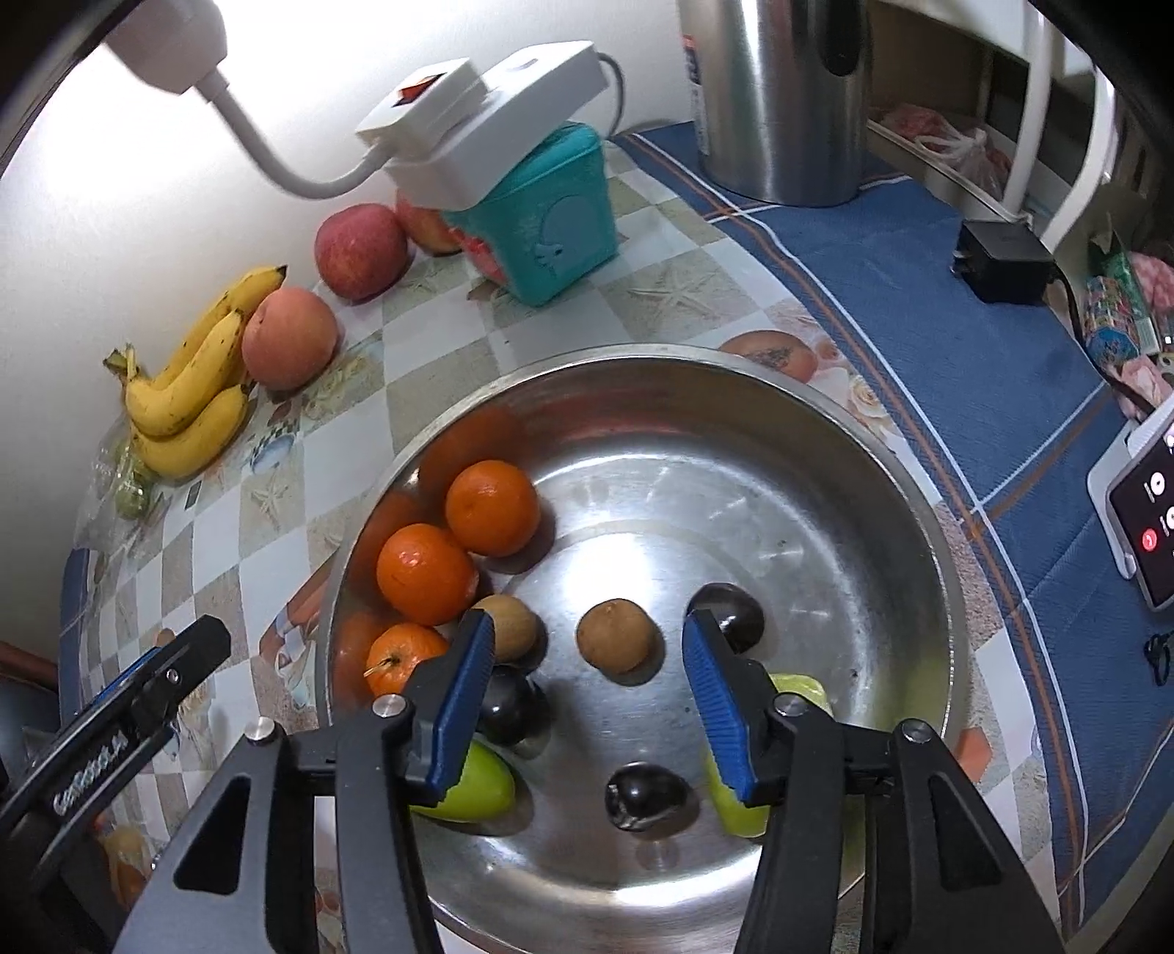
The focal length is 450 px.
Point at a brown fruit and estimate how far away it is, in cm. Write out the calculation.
Location: (615, 635)
Opposite edges: (588, 662), (641, 609)
Size in pixels = √((641 - 588)² + (662 - 609)²) = 75 px
True size ≈ 2.5 cm
Distance = focal length · true size / size in pixels = 450 · 2.5 / 75 = 15.0 cm
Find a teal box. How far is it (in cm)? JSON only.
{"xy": [558, 221], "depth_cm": 19.3}
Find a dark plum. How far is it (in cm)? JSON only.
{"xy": [646, 797], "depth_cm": 11.8}
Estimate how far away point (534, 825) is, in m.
0.141
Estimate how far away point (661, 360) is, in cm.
16.2
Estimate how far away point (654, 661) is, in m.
0.156
